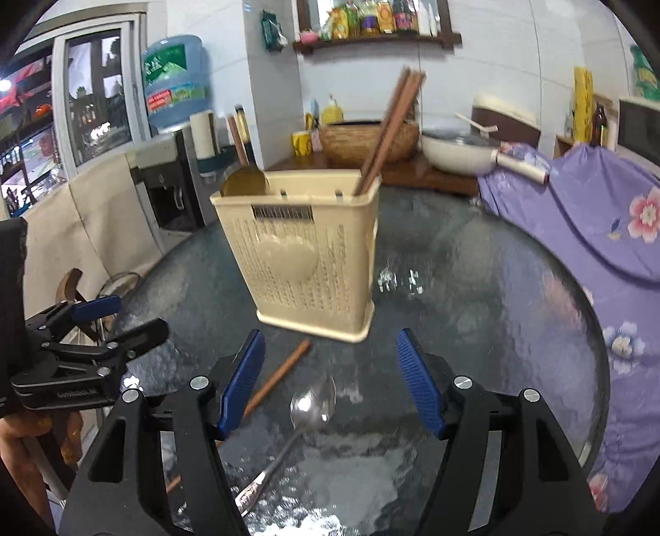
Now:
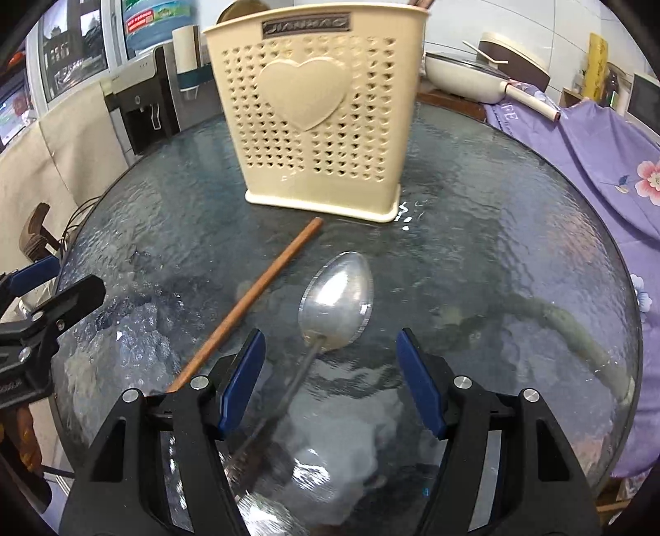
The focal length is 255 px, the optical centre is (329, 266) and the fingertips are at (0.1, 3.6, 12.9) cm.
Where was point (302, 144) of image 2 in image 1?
[292, 288]
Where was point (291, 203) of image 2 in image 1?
[290, 325]
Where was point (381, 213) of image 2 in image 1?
[354, 335]
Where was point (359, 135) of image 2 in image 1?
[330, 285]
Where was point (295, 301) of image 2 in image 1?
[289, 401]
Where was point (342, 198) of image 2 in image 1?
[325, 324]
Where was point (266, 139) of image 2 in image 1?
[267, 281]
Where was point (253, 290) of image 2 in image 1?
[261, 393]
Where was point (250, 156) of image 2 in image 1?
[257, 289]
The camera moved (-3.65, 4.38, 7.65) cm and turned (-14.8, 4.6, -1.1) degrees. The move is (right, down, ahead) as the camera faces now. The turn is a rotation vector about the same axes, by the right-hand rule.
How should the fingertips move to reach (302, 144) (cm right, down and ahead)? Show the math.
Same point in image 1: (292, 288)
Lens distortion: too large to triangulate
Depth ≈ 16.0 cm
Right of the camera ≈ -1.8 cm
Down from the camera ≈ -8.4 cm
From the fingertips = (right, down, depth) - fingertips = (-1.8, -8.4, 16.0) - (0.1, 3.6, 12.9) = (-1.9, -12.0, 3.1) cm
If I closed now, would that point be between the fingertips? no
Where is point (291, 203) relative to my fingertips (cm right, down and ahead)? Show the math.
Same point in image 1: (290, 325)
Lens distortion: small
Without the rotation = (290, 325) rotated by (14.8, -4.6, 1.1) degrees = (269, 258)
Shift in y = 258 - 203 = 55 px
Pixels from centre = 258 - 266 = -8 px
Depth = (focal length × move down - pixels from centre × move ahead) / shift = (255 × 4.38 - (-8) × 7.65) / 55 = (1116.9 - (-61.2)) / 55 = 1178.1 / 55 = 21.4 cm
Right of the camera = (x - centre x) × depth / focal length = (291 - 329) × 21.4 / 255 = -3.2 cm
Down from the camera = (y - centre y) × depth / focal length = (203 - 266) × 21.4 / 255 = -5.3 cm
From the fingertips = (right, down, depth) - fingertips = (-3.2, -5.3, 21.4) - (0.1, 3.6, 12.9) = (-3.3, -8.9, 8.5) cm
If I closed now, would that point be between the fingertips? no
